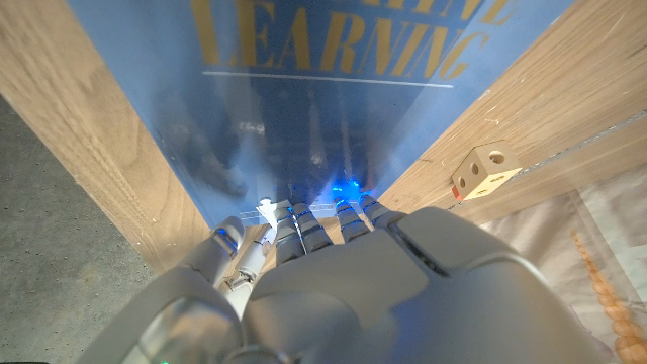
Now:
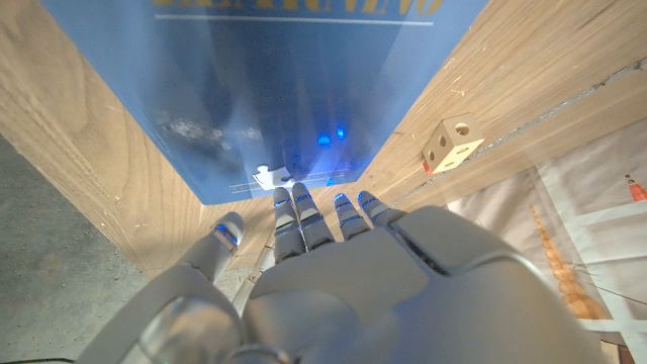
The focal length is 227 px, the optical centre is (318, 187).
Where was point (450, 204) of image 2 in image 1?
[479, 227]
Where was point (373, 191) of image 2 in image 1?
hidden
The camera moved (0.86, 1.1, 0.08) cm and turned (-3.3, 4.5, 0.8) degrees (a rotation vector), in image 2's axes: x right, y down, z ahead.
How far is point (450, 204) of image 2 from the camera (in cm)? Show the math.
Same point in image 1: (479, 227)
Lens distortion: small
Without the rotation = (479, 227) rotated by (3.3, -4.5, -0.8) degrees = (453, 210)
Shift in y = 210 - 204 = 6 px, too small to triangulate
Estimated depth ≈ 61.9 cm
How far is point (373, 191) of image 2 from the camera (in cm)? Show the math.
Same point in image 1: hidden, so can't triangulate
Estimated depth ≈ 37.7 cm
